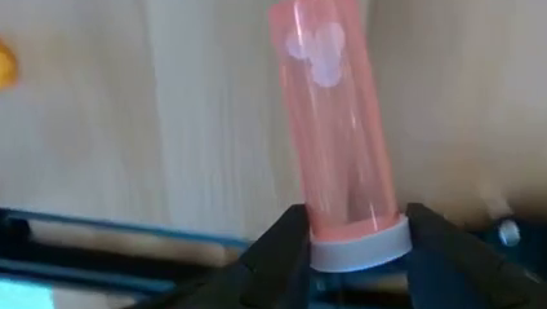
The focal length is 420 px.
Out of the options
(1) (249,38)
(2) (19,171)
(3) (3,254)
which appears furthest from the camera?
(3) (3,254)

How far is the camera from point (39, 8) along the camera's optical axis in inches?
6.92

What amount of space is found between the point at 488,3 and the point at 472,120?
53 millimetres

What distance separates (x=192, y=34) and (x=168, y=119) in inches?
1.60

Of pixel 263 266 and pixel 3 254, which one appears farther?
pixel 3 254

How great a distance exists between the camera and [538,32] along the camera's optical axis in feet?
0.548

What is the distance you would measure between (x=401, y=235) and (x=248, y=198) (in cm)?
11.3

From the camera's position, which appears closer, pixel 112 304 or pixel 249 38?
pixel 249 38

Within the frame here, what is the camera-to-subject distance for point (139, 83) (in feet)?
0.602

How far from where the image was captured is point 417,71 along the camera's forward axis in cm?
18.6

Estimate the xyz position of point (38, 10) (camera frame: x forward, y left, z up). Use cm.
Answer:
(17.6, 9.3, 5.7)

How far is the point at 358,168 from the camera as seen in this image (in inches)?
3.93

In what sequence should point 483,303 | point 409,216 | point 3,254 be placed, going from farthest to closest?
point 3,254
point 409,216
point 483,303

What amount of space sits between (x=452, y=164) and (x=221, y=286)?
0.167m

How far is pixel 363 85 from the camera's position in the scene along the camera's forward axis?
102 millimetres

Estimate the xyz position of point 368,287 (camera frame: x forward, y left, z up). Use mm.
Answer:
(252, -58, -81)

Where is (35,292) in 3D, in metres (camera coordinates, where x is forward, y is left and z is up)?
(0.259, 0.138, -0.081)

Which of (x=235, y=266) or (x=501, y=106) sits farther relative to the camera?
(x=501, y=106)

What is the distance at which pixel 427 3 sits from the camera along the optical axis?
0.568ft

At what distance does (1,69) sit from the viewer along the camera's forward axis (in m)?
0.182

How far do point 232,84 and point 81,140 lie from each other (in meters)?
0.079

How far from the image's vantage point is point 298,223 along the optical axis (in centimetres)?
9.2

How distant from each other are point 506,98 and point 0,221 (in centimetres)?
27.6
